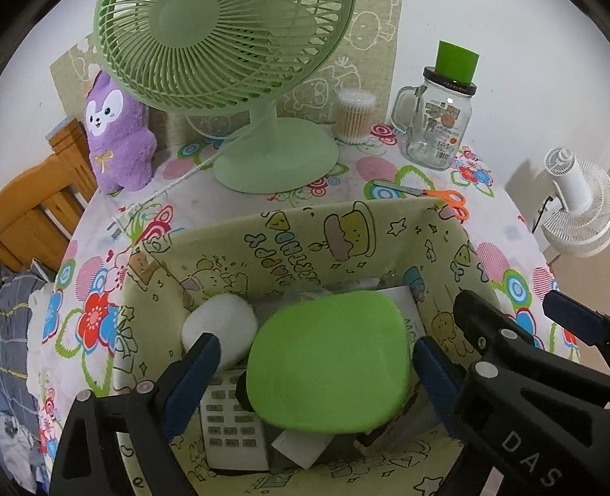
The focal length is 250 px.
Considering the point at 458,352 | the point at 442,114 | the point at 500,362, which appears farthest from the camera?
the point at 442,114

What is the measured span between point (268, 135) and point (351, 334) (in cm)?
26.9

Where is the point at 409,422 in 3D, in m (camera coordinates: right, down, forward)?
(0.072, 0.119, 0.128)

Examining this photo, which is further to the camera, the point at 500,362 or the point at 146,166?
the point at 146,166

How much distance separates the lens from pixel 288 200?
0.278m

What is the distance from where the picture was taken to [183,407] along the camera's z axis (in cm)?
6.8

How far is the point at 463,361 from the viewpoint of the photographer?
115 mm

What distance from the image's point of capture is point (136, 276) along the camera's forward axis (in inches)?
4.56

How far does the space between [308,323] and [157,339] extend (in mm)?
90

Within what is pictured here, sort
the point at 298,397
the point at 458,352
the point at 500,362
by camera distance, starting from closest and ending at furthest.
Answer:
the point at 500,362, the point at 298,397, the point at 458,352

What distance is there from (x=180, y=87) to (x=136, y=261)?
5.36 inches

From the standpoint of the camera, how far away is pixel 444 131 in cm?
26.1

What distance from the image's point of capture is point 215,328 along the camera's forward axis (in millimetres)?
148

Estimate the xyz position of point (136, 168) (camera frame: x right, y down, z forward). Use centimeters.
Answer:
(-25.4, -12.4, 29.5)

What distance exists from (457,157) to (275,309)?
385 mm

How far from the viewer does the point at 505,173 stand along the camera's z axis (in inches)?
19.75

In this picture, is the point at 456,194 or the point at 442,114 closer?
the point at 442,114

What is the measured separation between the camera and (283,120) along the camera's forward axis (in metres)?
0.356

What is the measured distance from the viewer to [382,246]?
6.28 inches

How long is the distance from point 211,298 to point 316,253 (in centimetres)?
8.0

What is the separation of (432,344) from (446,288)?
57 mm

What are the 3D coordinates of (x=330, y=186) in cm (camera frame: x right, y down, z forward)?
(3.1, -7.5, 29.2)

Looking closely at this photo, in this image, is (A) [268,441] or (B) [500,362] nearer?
(B) [500,362]
